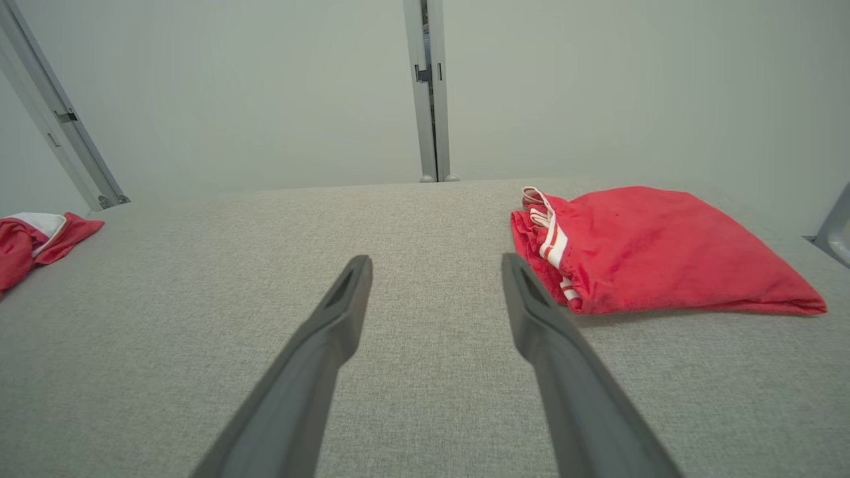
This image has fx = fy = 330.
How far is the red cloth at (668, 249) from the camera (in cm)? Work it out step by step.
Actual span ≈ 21.1 cm
Edges: (516, 249), (770, 250)
Apparent span = √((770 - 516)² + (250 - 249)²) = 254 px
Distance = focal length · actual span / apparent span = 330 · 21.1 / 254 = 27.4 cm
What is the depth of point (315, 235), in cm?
38.4
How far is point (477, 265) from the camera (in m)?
0.310
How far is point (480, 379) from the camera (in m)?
0.219
